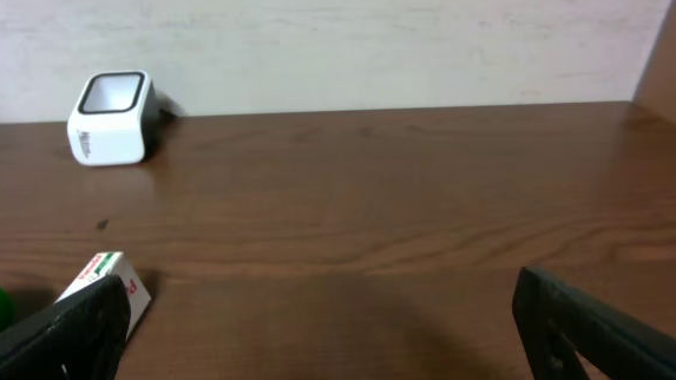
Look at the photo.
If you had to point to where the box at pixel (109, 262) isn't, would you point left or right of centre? Right.
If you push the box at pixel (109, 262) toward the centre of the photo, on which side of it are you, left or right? Left.
